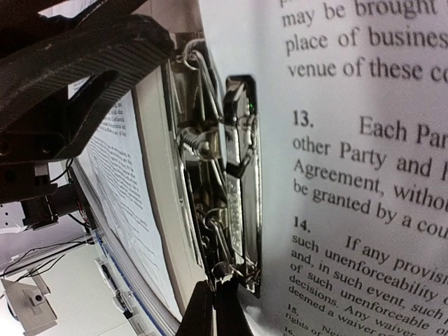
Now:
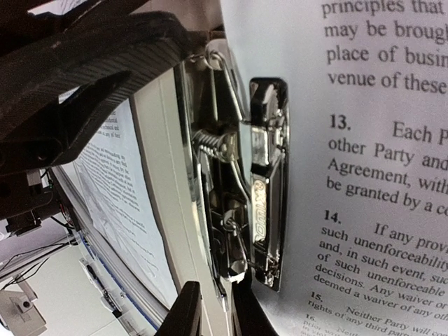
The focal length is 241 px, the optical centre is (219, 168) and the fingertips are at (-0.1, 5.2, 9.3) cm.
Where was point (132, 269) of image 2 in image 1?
[138, 267]
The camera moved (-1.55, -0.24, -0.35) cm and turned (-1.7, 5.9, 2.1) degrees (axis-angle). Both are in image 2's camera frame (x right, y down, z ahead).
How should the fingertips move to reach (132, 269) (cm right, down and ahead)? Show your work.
In image 1: (138, 267)
Lens distortion: large, but it has little effect on this depth
Corrected for the turn = (138, 267) rotated by (1.7, -5.9, -2.1) degrees = (114, 266)
Disparity in x = 114 - 132 = -18 px
Pixels from centre = 114 - 219 = -105 px
Depth = (focal length * move right - pixels from centre * move ahead) / disparity = (241 * (-1.55) - (-105) * (-0.35)) / (-18) = (-373.55 - 36.75) / (-18) = -410.3 / (-18) = 22.8 cm
Right of the camera ≈ -9.1 cm
Down from the camera ≈ 10.6 cm
Offset = (right, down, depth) - fingertips = (-9.1, 10.6, 22.8) - (-0.1, 5.2, 9.3) = (-9.0, 5.4, 13.5) cm
Would closing now pinch that exact spot? no
